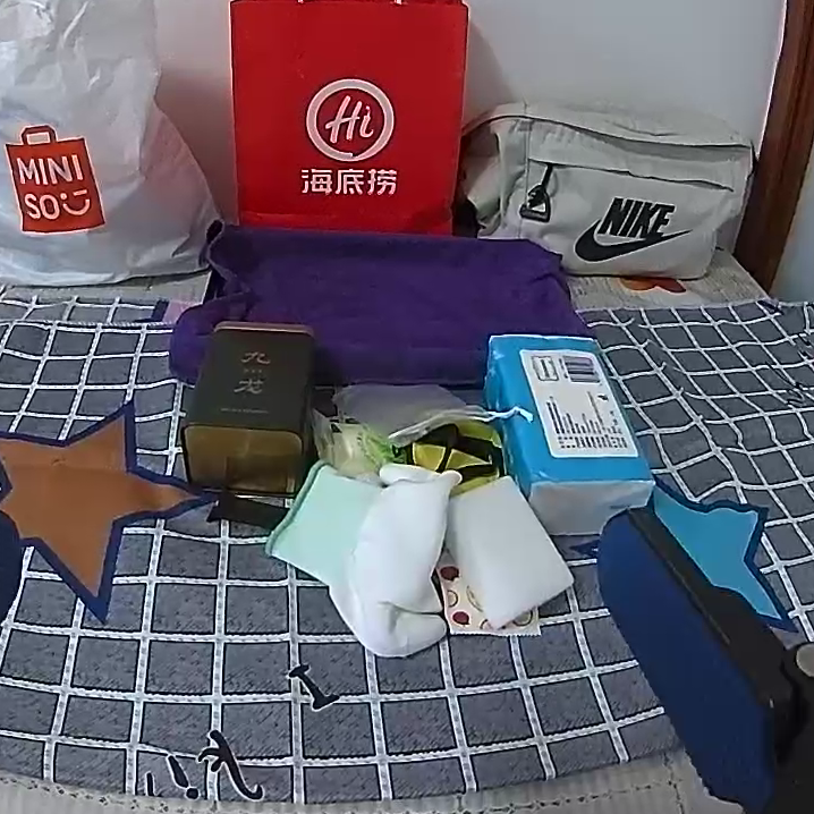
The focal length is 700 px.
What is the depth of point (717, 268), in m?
0.771
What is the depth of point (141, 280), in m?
0.691
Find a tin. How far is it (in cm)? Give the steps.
Pixel: (248, 417)
Edge pixels: (188, 404), (310, 411)
Apparent span = sqrt((310 - 188)^2 + (411 - 404)^2) = 122 px
True span ≈ 8.0 cm
Distance = focal length * true span / apparent span = 700 * 8.0 / 122 = 45.9 cm
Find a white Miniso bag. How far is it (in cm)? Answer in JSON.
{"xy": [61, 140], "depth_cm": 56.9}
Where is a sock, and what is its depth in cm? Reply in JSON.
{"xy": [399, 570], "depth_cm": 35.9}
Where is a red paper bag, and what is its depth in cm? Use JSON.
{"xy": [348, 106], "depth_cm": 65.4}
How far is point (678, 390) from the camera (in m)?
0.554
